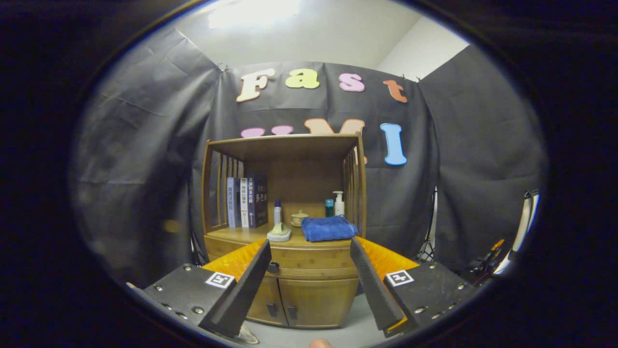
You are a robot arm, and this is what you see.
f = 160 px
As the crow flies, the small dark drawer handle at (273, 266) to the desk at (241, 235) is 19.6 cm.
From where the picture was taken, the desk at (241, 235) is about 49.3 cm away.
The spot at (438, 144) has a depth from the camera of 95.7 cm.
From the viewpoint of this photo, the spot at (294, 95) is 89.2 cm away.
The distance from the spot at (348, 145) to the spot at (318, 221) is 33.6 cm.
Of the small dark drawer handle at (273, 266) and the spot at (193, 213), the more distant from the viewpoint is the spot at (193, 213).
